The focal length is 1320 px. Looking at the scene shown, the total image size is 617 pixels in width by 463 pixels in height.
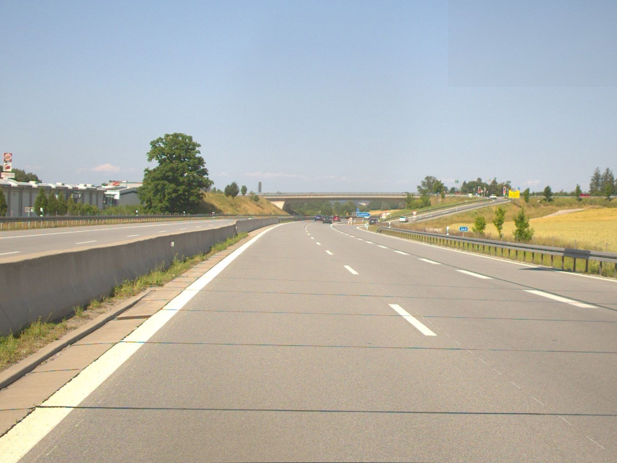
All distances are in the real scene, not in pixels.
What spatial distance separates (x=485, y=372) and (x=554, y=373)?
0.69m

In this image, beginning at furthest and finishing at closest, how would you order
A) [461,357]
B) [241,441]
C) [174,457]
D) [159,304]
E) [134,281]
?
[134,281]
[159,304]
[461,357]
[241,441]
[174,457]

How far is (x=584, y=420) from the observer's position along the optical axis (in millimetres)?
9990

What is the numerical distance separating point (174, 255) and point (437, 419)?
76.5ft

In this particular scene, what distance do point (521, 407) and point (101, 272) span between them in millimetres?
12039

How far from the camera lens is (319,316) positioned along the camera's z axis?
19412mm

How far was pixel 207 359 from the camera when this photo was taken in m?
13.6

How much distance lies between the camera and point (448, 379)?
490 inches

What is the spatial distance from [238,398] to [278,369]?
2.01 m

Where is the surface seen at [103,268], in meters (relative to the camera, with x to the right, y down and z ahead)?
(-3.36, 0.60, 21.60)

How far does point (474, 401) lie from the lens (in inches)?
429

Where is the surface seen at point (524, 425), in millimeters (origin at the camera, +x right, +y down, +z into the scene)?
(1589, 1418, 9714)

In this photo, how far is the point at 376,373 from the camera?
12717 millimetres

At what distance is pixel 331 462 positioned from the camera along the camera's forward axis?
319 inches

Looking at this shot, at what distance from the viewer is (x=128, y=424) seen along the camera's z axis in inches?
371

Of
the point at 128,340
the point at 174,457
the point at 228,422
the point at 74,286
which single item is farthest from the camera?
the point at 74,286

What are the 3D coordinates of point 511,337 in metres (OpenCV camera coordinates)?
(2.62, 1.36, 17.10)

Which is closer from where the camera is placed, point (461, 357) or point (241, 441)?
point (241, 441)

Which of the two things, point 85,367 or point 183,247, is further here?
point 183,247

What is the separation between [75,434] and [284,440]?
4.69 ft

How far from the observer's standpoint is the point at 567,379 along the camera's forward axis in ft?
41.4

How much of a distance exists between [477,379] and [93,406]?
3.92 metres

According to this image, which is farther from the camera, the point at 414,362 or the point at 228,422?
the point at 414,362
